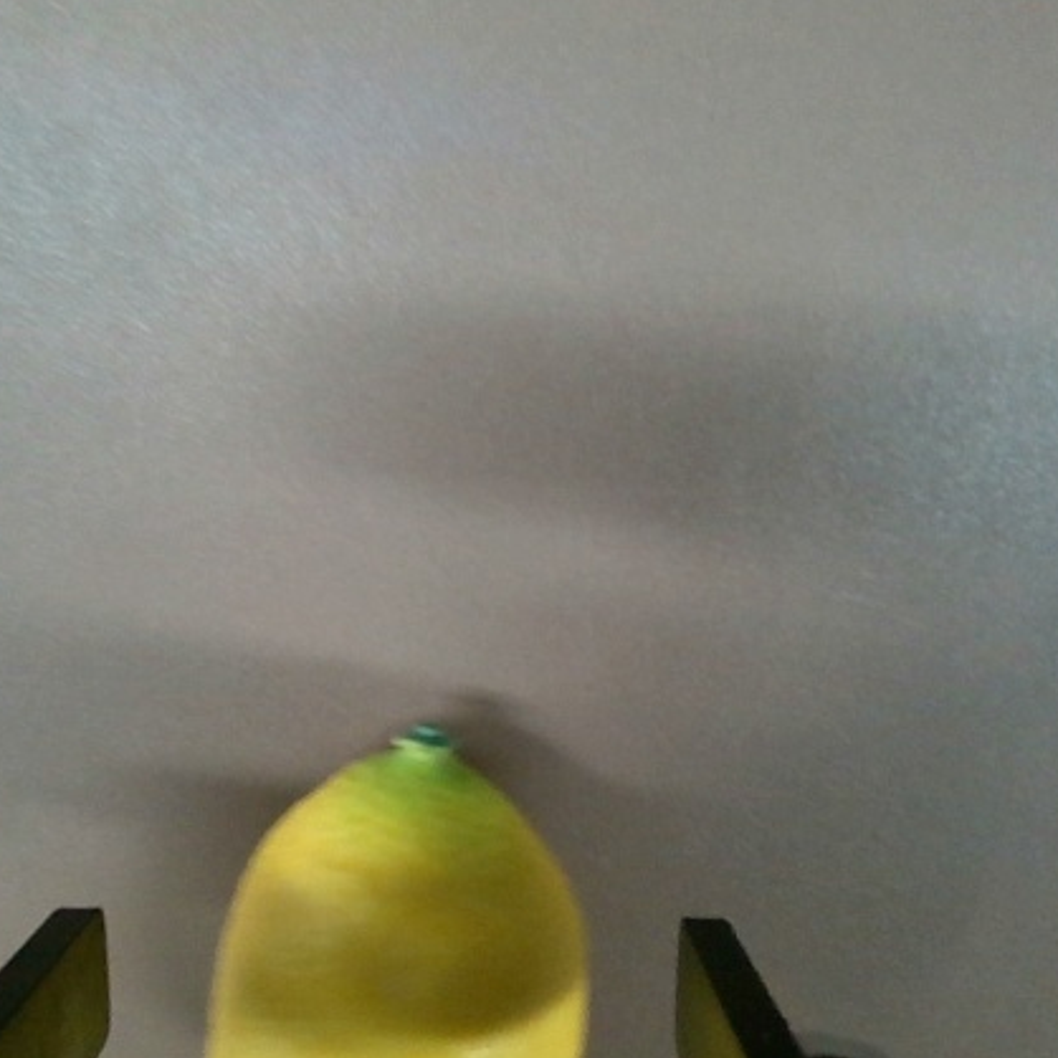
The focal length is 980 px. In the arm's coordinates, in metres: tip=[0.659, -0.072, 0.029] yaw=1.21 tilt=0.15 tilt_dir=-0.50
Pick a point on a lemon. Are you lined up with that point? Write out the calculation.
Lemon: pixel (398, 978)
Going straight down, the gripper lands at: (394, 966)
Offset right in the picture ~ 0.003 m
Offset up in the picture ~ 0.013 m
Picture right, in the arm's axes = (cos(yaw), sin(yaw)) = (cos(1.21), sin(1.21)) = (0.353, 0.936)
Picture up, in the arm's axes = (-sin(yaw), cos(yaw)) = (-0.936, 0.353)
Move = offset right * picture right + offset up * picture up = 0.003 * (0.353, 0.936) + 0.013 * (-0.936, 0.353) = (-0.011, 0.007) m
Target = tip + move = (0.659, -0.072) + (-0.011, 0.007) = (0.648, -0.065) m
Length of the move = sqrt((-0.011)**2 + 0.007**2) = 0.013 m
Lined up (within 0.02 m)? 0.013 < 0.02, so yes
